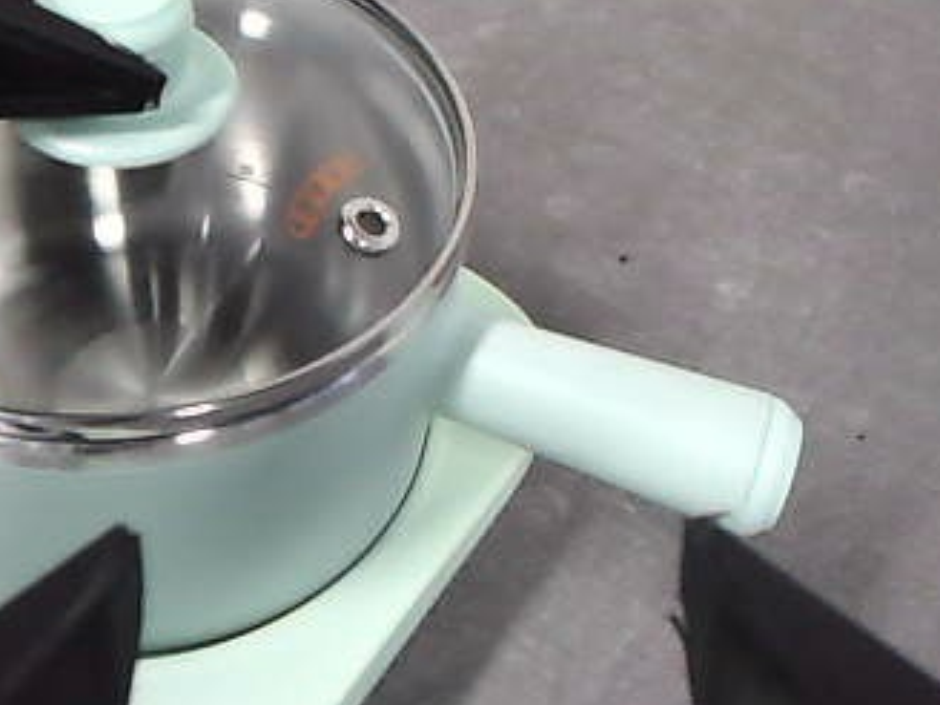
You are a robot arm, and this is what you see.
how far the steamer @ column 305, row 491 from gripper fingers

Approximately 6.1 in

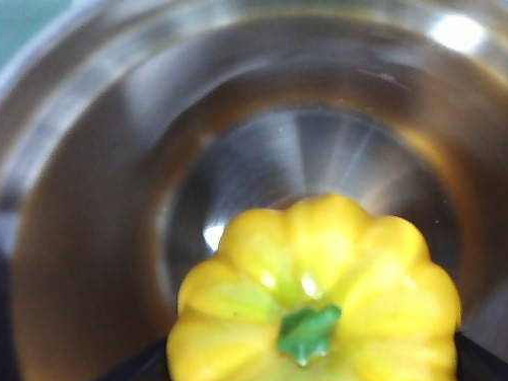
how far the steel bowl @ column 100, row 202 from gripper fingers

Approximately 3.1 in

